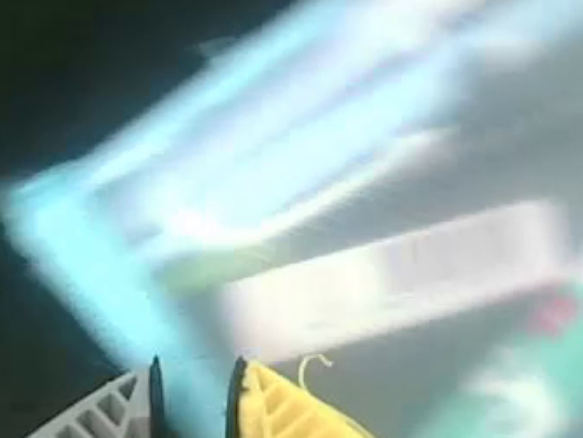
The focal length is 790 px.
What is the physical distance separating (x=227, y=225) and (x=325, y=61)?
0.037m

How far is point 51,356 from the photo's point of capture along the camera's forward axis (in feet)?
0.488

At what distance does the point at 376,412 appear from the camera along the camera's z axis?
15.4 centimetres

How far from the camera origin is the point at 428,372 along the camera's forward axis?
15.5 cm

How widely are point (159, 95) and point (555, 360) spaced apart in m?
0.093

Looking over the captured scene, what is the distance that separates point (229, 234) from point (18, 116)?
4.5 cm

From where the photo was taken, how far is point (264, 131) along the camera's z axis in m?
0.155

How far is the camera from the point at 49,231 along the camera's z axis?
0.149 meters

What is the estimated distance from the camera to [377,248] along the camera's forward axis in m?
0.156

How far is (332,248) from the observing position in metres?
0.155

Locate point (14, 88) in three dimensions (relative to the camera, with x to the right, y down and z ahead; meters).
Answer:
(-0.051, -0.024, 0.148)

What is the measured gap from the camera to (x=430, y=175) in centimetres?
15.9

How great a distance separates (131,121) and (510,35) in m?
0.076

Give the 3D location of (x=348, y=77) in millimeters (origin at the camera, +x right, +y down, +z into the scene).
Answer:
(11, -27, 158)

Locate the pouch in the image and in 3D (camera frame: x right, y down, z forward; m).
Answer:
[491, 187], at (0.039, -0.006, 0.160)
